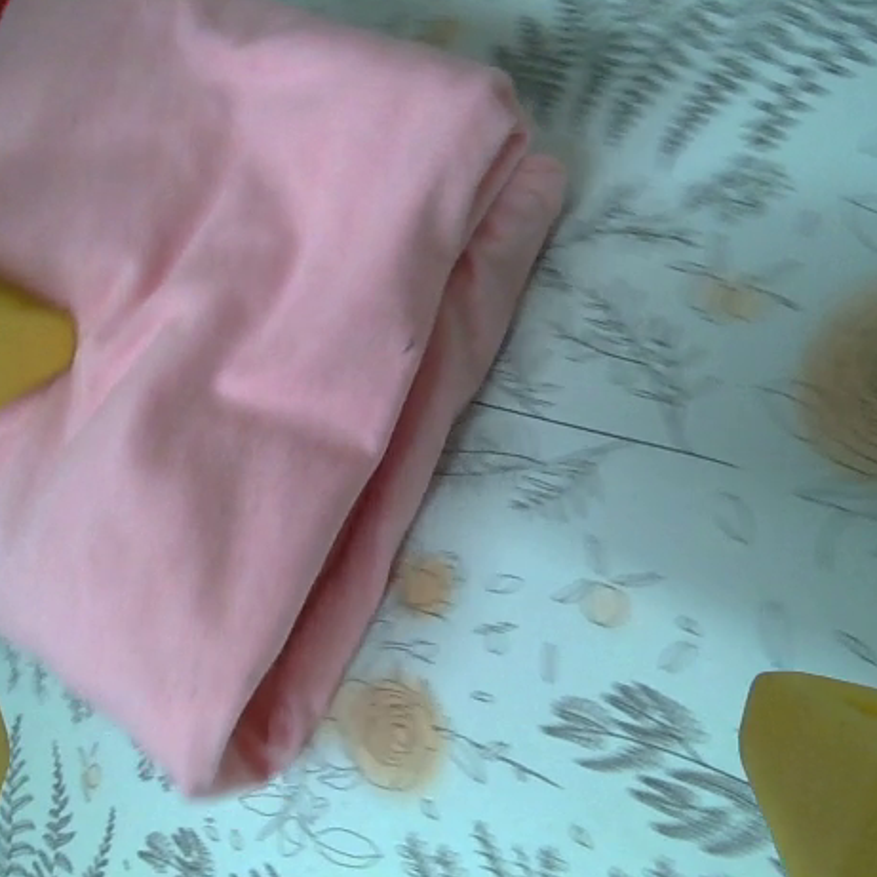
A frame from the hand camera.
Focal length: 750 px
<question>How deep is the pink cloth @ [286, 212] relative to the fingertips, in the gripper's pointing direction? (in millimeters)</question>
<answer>Looks like 122mm.</answer>
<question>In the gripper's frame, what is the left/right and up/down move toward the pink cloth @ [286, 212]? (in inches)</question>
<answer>It's 0.8in to the left and 1.7in up.</answer>
